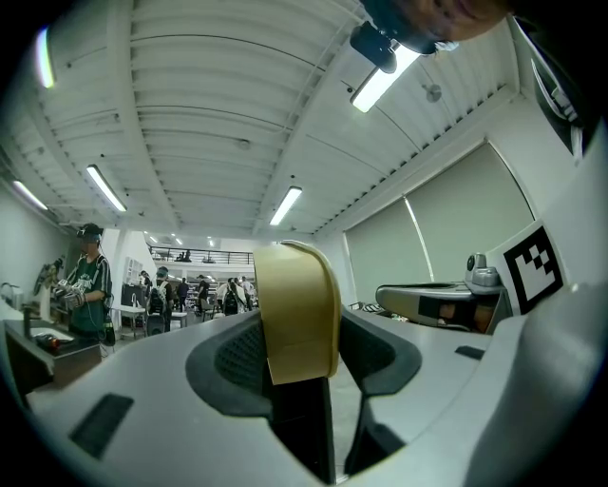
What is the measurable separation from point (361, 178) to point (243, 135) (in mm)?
2160

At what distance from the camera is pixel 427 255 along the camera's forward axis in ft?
7.13

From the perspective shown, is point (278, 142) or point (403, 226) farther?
point (403, 226)

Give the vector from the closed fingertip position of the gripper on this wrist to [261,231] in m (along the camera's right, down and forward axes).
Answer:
(-1.232, -0.343, 3.982)

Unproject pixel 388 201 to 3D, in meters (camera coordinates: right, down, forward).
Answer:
(1.743, -0.833, 2.660)

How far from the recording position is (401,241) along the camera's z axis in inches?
101.91

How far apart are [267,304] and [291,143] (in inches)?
80.57

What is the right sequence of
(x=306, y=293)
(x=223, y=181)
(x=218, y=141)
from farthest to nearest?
(x=223, y=181)
(x=218, y=141)
(x=306, y=293)

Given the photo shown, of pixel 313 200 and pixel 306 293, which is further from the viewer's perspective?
pixel 313 200

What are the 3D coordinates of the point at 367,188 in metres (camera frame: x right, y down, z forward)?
(1.384, -1.149, 2.878)

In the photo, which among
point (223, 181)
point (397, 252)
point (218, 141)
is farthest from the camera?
point (397, 252)

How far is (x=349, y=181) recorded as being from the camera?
8.605ft

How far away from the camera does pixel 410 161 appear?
2.07 meters

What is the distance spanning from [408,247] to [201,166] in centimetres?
394.3

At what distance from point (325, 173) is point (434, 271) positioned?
267.6 centimetres

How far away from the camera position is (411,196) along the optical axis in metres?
2.36

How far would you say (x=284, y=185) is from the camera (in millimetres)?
2569

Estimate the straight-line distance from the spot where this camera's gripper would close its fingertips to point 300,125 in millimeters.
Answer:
1935

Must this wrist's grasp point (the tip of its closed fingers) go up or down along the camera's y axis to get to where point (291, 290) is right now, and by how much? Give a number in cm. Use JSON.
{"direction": "up", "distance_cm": 2.0}

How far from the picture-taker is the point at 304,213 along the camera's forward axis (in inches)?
142.14

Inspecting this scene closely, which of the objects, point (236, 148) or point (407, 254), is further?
point (407, 254)

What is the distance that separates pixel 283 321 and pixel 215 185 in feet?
9.52

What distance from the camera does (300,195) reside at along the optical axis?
2.91 meters

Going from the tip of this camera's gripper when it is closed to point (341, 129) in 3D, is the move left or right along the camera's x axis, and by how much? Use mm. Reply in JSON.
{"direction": "right", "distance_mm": 499}

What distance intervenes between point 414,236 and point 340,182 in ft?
5.88

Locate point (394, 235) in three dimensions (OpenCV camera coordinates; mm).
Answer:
(1901, -127, 2704)

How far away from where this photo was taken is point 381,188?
2702mm
